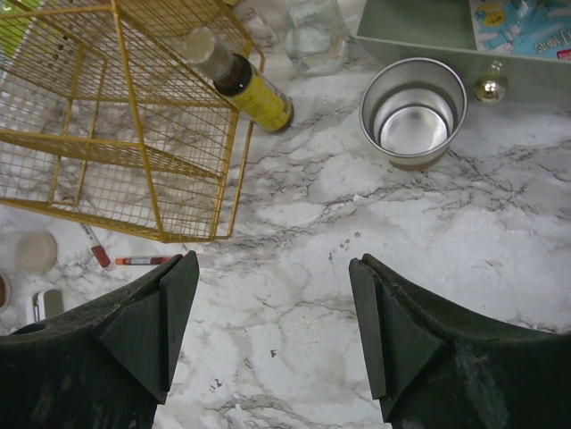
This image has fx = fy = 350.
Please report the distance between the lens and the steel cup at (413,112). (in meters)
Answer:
I'd say 0.341m.
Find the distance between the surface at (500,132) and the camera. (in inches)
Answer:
Maybe 12.4in.
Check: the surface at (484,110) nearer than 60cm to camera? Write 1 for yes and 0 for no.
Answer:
1
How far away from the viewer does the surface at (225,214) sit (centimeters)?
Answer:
It's roughly 40.9cm from the lens.
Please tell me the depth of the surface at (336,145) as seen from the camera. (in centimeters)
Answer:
It's about 36.8cm away.
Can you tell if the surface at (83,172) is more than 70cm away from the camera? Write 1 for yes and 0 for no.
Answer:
0
